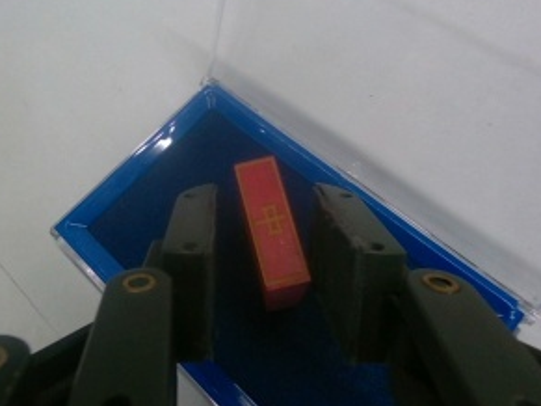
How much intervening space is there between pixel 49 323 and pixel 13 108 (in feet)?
0.336

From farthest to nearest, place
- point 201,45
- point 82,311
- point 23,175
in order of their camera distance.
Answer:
point 201,45, point 23,175, point 82,311

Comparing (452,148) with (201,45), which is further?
(201,45)

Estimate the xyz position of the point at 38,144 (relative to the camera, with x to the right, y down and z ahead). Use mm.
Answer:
(-103, -26, 169)

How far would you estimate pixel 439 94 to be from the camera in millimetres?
176

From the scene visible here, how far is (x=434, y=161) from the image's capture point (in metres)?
0.164

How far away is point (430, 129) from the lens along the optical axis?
0.170 meters

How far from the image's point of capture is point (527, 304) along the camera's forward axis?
14.5 cm

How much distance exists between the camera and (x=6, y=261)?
0.149m

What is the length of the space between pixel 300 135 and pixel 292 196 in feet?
0.116

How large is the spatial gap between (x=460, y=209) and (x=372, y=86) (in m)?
0.062

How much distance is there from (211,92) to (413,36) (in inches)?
3.87

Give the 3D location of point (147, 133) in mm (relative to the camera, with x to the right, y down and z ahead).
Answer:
(-54, -30, 170)

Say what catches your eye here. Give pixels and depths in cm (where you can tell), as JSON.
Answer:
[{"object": "small red block", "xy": [272, 231]}, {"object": "blue tray", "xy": [114, 216], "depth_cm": 14.0}]

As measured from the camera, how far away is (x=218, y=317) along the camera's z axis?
5.02 inches

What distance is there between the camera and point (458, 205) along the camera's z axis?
158 mm

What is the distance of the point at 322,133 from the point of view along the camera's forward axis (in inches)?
6.68

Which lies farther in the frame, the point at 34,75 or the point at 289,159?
the point at 34,75
